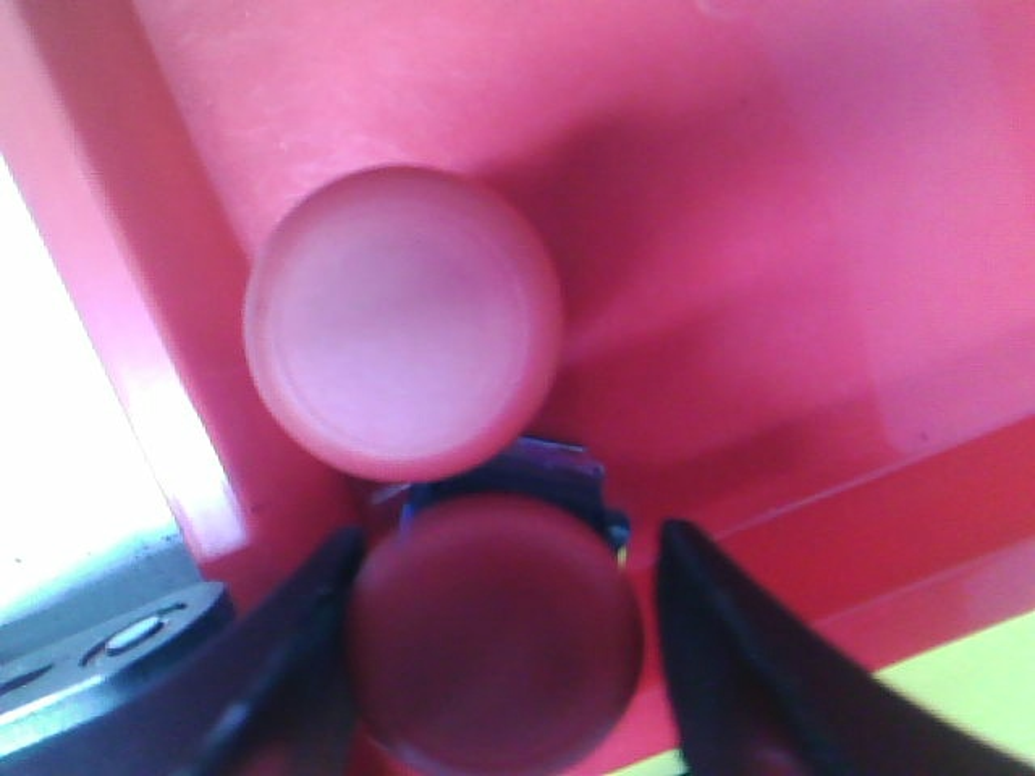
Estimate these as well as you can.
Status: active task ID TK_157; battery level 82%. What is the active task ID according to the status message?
TK_157
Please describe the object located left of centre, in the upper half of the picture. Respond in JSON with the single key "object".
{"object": "pinkish round object with a smooth, disc-like top"}
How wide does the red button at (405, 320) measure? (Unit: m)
0.038
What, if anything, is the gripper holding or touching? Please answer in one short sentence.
A dark red, rounded object is between the gripper's fingers, although it is not clear whether it is firmly held.
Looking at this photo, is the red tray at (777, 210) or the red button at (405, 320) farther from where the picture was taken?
red tray
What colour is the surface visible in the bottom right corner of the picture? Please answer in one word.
Yellow
